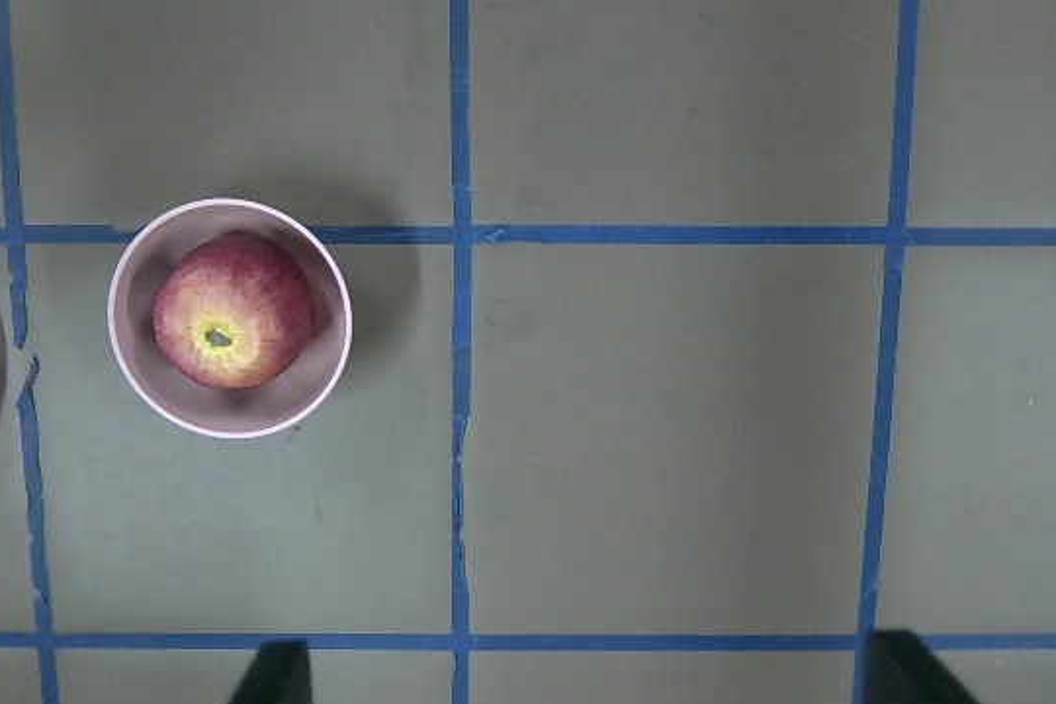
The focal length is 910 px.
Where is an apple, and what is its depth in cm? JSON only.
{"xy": [233, 302], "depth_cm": 44.4}
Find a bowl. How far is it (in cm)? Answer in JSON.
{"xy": [218, 413], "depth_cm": 47.6}
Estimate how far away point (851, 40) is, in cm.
48.1
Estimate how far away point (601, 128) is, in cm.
48.8
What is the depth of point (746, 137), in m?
0.489
